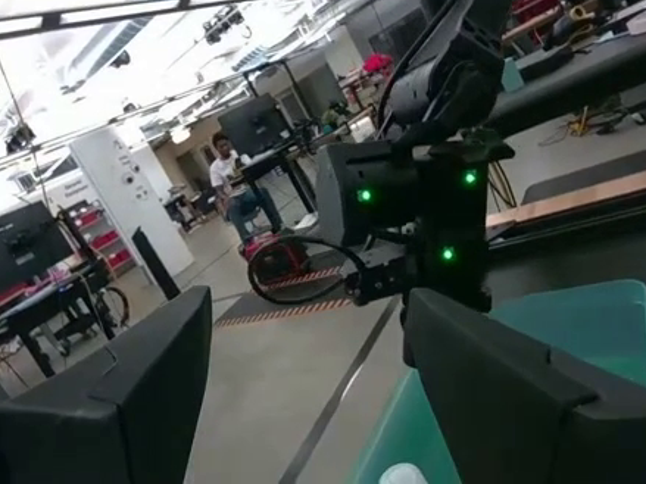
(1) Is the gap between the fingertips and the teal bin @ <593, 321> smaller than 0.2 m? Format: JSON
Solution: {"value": false}
